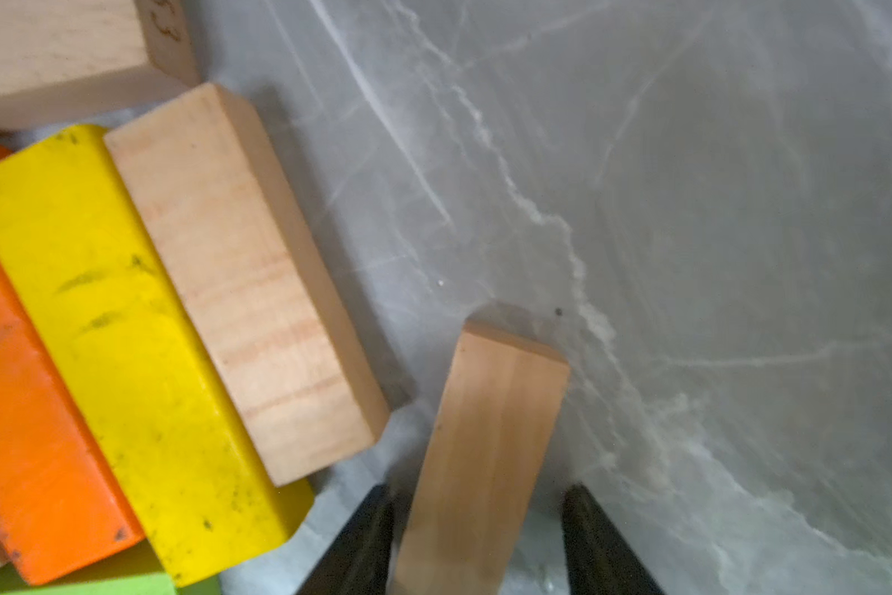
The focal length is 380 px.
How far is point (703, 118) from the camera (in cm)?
8.7
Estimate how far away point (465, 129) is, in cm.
8.7
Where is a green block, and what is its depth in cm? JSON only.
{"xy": [122, 593], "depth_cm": 8.6}
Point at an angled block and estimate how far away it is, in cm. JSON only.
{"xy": [193, 154], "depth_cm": 7.6}
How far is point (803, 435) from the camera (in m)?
0.096
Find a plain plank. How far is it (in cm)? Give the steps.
Position in the image: (506, 385)
Opposite edges: (421, 473), (528, 503)
Size in the image = sqrt((528 - 421)**2 + (503 - 473)**2) = 111 px
Actual size ~ 2.4 cm
Distance = focal length * actual size / size in the image = 380 * 2.4 / 111 = 8.2 cm
